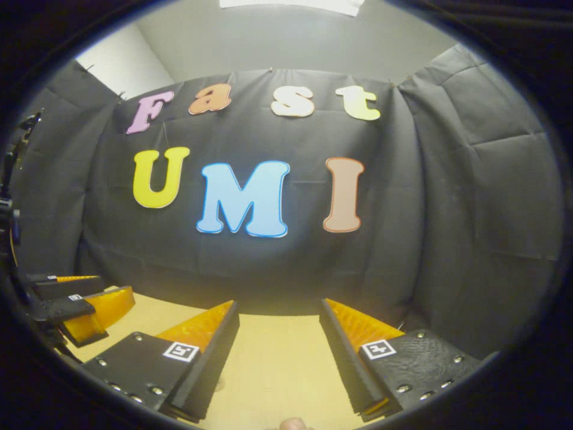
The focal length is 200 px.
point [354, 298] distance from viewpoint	66.3 centimetres
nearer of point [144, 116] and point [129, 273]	point [129, 273]
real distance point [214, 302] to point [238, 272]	19.2 centimetres
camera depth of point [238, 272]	68.0 centimetres
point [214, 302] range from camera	66.6 centimetres
